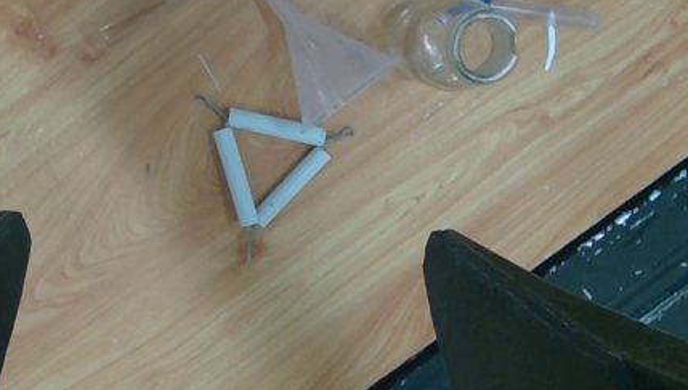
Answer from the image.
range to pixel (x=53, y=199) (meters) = 0.364
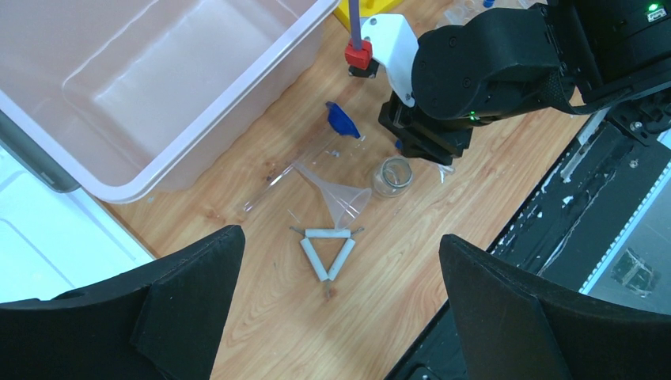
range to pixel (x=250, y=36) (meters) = 0.444
